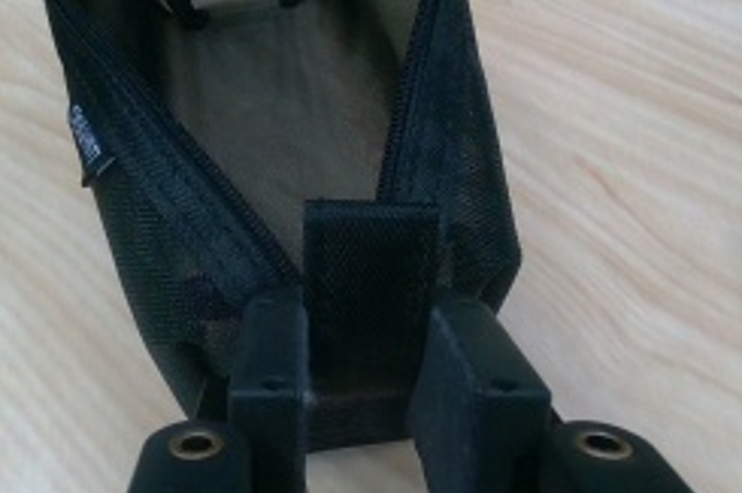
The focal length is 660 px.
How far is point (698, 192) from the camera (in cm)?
19.6
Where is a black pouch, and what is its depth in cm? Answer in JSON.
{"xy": [280, 122], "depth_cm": 21.8}
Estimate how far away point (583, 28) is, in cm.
24.4
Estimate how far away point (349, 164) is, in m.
0.206
